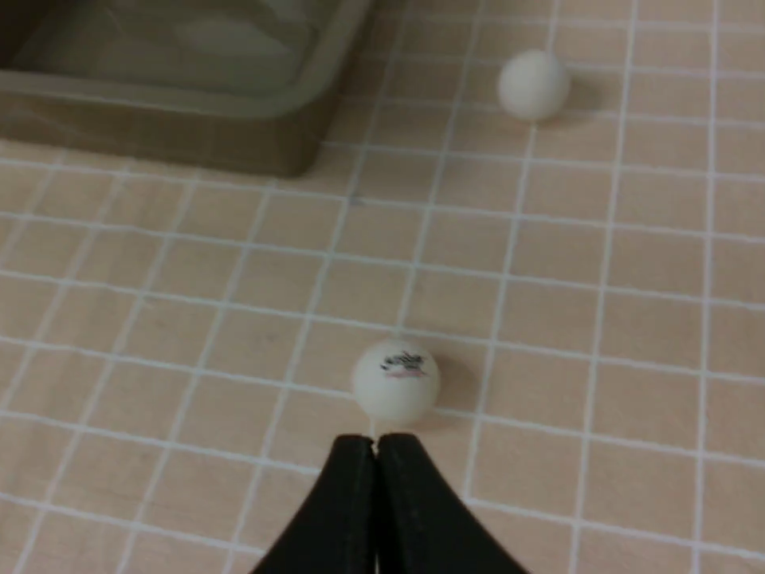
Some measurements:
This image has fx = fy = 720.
I need the width of the ball near (x=394, y=369). I need it in mm. Digits only. 38
Depth reading at the ball near (x=394, y=369)? I need it in mm. Digits only. 310
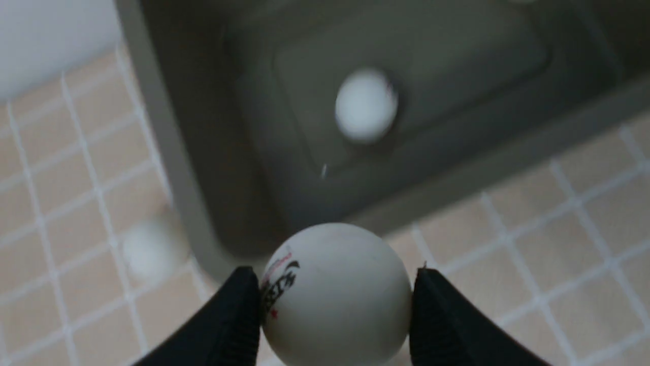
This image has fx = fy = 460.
Depth reading at the ball near (x=366, y=98)? I need it in mm. Digits only. 274
